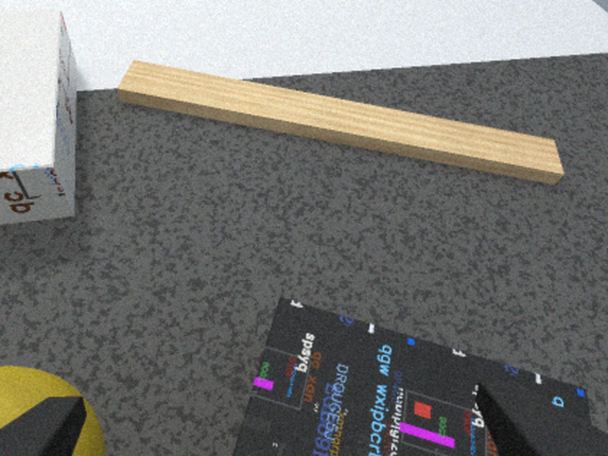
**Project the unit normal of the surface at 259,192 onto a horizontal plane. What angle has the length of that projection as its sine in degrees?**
0 degrees

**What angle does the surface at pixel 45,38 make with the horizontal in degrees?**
0 degrees

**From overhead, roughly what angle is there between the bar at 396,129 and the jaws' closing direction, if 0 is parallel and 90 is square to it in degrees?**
11 degrees

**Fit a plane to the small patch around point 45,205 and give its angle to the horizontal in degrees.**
90 degrees

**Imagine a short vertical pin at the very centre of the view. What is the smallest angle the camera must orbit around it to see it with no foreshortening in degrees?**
54 degrees

